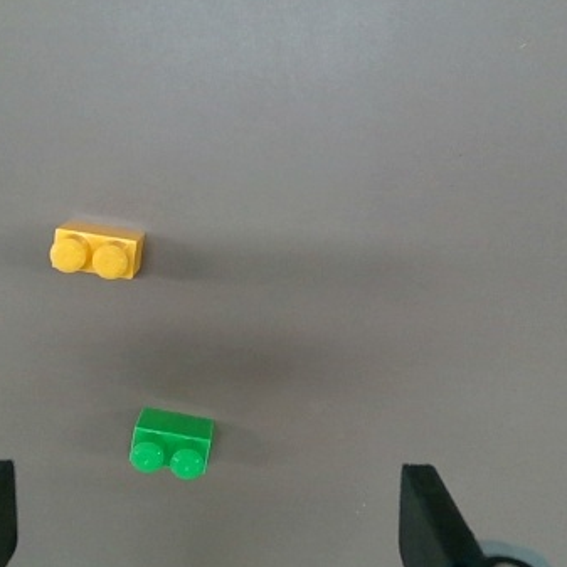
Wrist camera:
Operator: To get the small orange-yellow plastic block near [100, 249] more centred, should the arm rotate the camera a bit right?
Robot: no
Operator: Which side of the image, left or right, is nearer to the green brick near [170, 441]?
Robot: left
